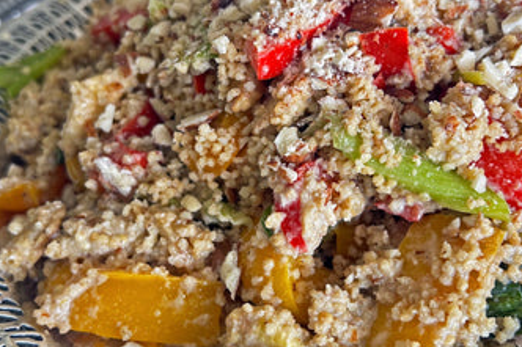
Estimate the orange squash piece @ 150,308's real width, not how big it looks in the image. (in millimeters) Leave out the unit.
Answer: 18
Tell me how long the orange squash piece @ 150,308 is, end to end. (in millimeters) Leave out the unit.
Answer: 46
